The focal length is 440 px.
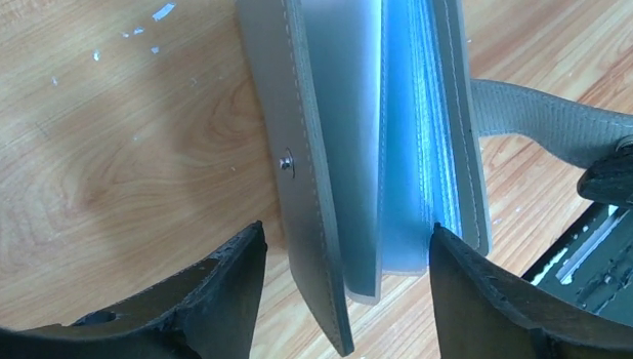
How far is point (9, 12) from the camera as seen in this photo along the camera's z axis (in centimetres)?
13.9

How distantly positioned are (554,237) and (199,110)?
0.220 metres

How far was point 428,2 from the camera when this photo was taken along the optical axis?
124 millimetres

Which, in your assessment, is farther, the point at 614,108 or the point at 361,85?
the point at 614,108

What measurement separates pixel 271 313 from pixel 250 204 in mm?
49

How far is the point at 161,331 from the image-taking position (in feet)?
0.225

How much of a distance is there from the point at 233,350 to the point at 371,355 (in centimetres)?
12.7

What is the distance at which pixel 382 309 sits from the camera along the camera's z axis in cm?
21.4

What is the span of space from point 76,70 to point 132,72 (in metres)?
0.016

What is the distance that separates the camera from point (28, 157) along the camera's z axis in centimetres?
14.7

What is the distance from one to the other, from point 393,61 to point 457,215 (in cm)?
5.2

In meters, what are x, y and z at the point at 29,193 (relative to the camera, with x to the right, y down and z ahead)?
(-0.092, 0.004, 0.149)

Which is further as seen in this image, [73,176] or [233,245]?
[73,176]

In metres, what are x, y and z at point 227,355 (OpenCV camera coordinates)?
(-0.020, 0.040, 0.103)

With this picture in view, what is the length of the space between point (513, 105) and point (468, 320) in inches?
2.43

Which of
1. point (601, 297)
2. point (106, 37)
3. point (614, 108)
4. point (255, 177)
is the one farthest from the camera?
point (601, 297)

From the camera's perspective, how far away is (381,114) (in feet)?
0.431

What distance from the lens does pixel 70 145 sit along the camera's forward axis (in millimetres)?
151

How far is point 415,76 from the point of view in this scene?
12.9 centimetres

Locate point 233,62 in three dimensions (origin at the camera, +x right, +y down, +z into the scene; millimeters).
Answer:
(-31, -44, 168)

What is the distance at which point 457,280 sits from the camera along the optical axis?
0.109m

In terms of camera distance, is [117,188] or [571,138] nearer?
[571,138]

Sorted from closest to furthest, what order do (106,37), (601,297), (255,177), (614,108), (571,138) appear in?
(571,138) → (106,37) → (255,177) → (614,108) → (601,297)
